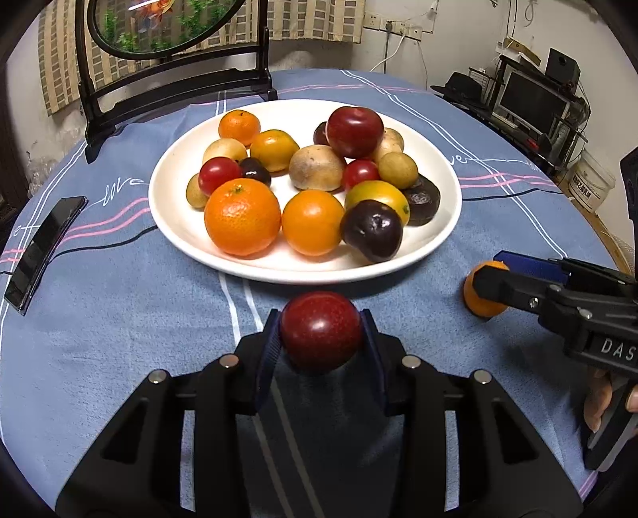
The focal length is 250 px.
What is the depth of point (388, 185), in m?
0.137
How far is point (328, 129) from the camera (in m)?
0.157
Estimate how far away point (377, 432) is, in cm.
9.1
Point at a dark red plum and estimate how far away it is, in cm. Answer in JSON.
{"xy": [321, 331], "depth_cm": 9.0}
